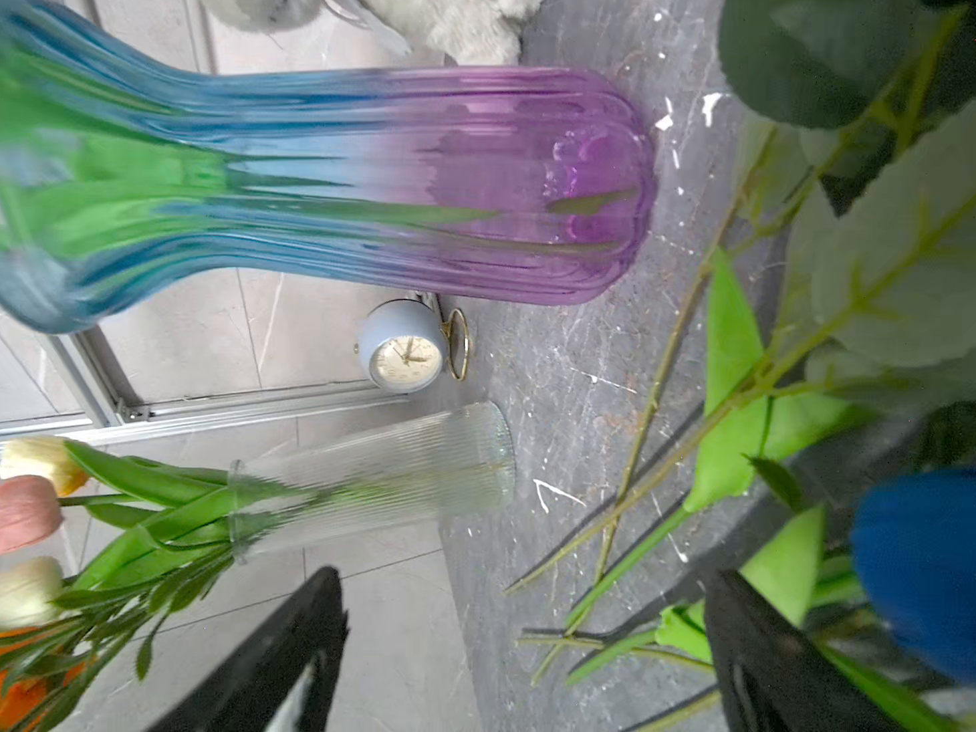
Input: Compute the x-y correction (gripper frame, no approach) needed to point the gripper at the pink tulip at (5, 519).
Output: In the gripper's frame, pointing the fingers straight at the pink tulip at (5, 519) calls for a shift of 0.275 m left and 0.097 m down.
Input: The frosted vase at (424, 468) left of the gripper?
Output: yep
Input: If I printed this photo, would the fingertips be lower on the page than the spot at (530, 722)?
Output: Nope.
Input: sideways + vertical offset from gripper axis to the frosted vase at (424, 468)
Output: It's 0.085 m left and 0.153 m down in the gripper's frame.
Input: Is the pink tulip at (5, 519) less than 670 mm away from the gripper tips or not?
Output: yep
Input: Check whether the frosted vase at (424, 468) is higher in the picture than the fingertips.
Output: Yep.
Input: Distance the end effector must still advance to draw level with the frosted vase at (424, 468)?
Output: Roughly 0.201 m ahead of the tips.
